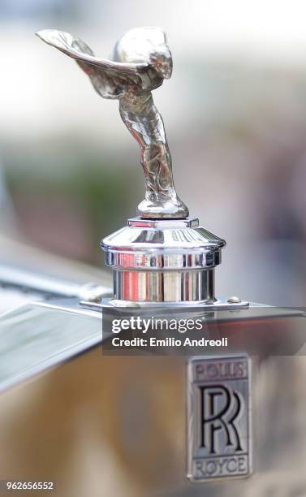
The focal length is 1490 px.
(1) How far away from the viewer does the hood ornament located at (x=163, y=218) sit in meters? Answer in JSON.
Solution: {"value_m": 0.923}
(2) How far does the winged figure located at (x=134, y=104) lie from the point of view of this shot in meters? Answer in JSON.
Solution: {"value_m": 0.915}
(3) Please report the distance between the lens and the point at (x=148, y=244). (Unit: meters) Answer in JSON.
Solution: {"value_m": 0.902}
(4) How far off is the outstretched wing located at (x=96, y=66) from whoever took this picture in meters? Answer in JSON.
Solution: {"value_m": 0.904}
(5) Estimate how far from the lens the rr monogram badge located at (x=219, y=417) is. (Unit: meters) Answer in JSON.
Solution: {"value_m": 0.890}
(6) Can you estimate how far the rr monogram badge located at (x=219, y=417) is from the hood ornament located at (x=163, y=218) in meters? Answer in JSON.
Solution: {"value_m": 0.129}
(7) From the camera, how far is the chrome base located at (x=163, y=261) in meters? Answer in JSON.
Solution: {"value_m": 0.898}
